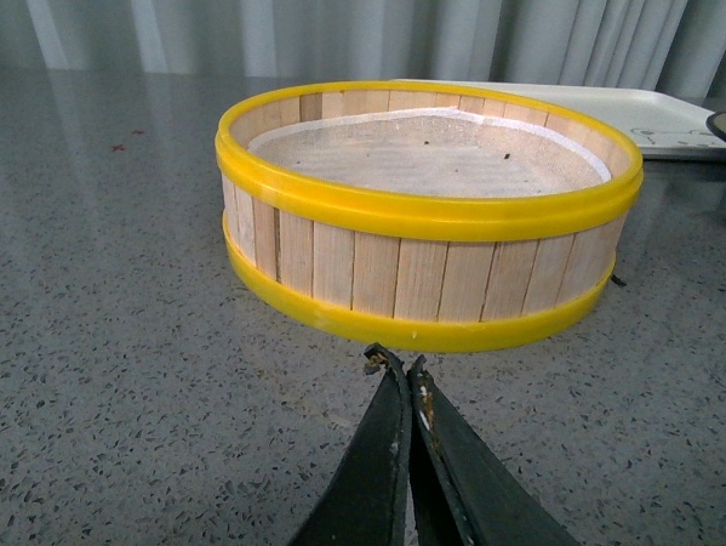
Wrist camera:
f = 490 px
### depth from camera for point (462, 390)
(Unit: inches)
7.3 inches.

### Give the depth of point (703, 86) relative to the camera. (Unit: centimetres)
73.8 centimetres.

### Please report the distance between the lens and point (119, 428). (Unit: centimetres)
15.8 centimetres.

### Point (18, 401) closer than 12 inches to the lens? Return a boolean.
True

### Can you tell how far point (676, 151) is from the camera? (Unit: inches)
17.4 inches.

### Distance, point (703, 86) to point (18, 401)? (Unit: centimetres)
91.4 centimetres.

